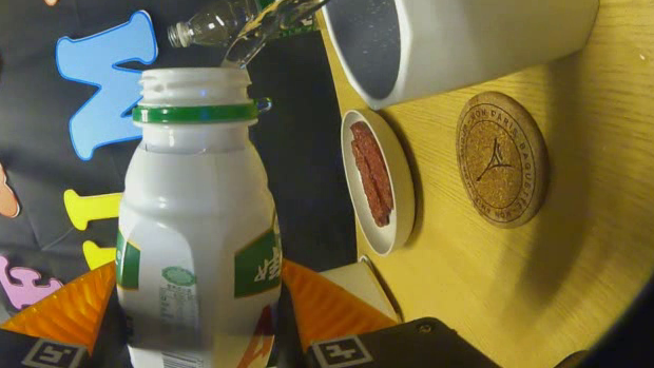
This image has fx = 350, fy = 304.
Would the bottle seen at x=198, y=253 be more than 19 centimetres from the camera in this shot? -> nope
Estimate the extra distance from the camera to the spot at pixel x=360, y=193 compared with the cup seen at x=446, y=6. Roughly is fine. -> about 40 centimetres
Based on this photo, what's the distance between the bottle seen at x=198, y=253 and the cup seen at x=446, y=6? Roughly is fine. -> about 10 centimetres
Which is farther away in this picture, the spot at pixel x=104, y=21 or the spot at pixel x=405, y=129? -> the spot at pixel x=104, y=21
How far from the camera would you say the spot at pixel x=431, y=71 is? Roughly is fine. -> about 9 centimetres
